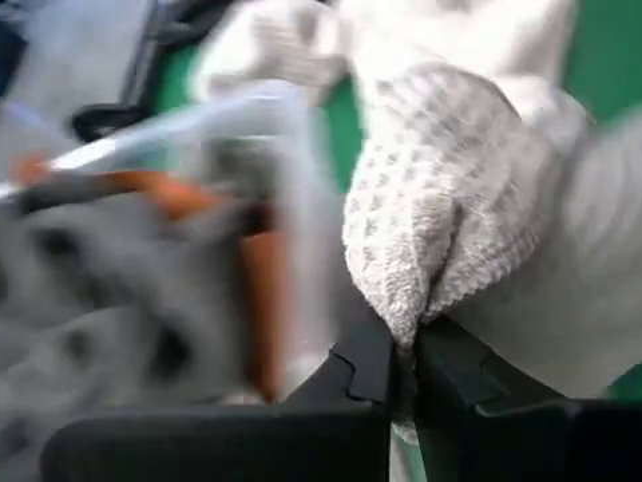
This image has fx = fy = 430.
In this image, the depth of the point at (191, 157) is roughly 21 cm.
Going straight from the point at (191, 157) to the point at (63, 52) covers 314 cm.
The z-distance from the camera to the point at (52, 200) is 23 cm.
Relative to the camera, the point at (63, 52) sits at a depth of 275 cm.
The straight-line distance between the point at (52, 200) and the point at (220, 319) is 12 cm.
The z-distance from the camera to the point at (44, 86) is 266 cm.
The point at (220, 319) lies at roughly 17 cm from the camera.
